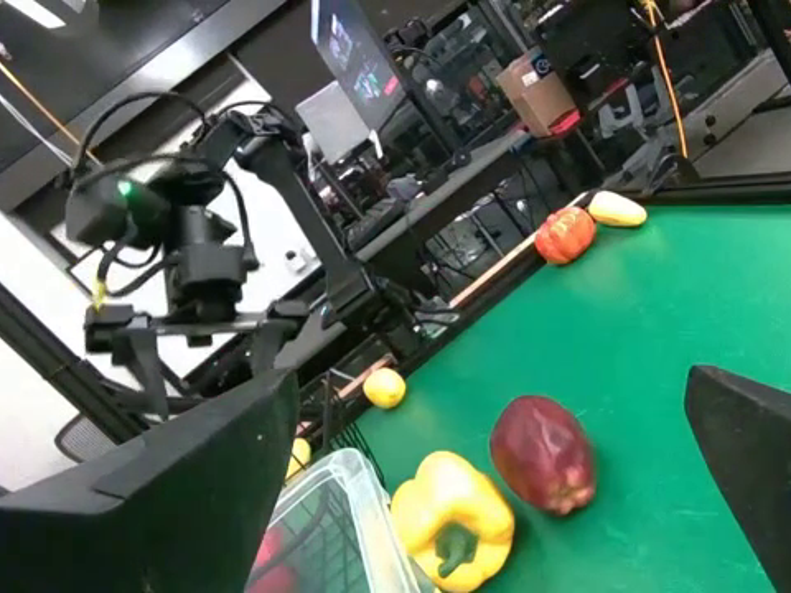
If the dark red apple were nudged toward the picture's centre line, which way would it travel, left or right? left
As the camera sees it, are both 'the gripper isn't right of the dark red apple' and 'the dark red apple isn't left of the gripper' true? yes
